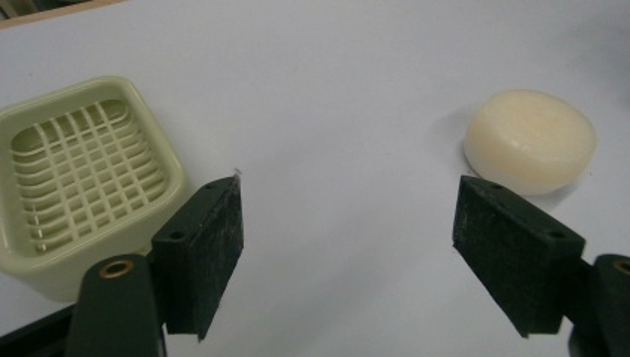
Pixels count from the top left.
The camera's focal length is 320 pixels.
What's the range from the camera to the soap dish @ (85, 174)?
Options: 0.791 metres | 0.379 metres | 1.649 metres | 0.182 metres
0.182 metres
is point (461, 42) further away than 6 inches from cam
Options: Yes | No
Yes
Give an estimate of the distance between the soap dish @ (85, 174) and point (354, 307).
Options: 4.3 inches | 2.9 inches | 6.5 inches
6.5 inches
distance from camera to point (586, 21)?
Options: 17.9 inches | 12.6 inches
12.6 inches
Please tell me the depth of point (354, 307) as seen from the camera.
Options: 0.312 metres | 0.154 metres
0.154 metres
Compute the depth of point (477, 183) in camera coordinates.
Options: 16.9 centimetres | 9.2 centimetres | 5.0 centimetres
9.2 centimetres
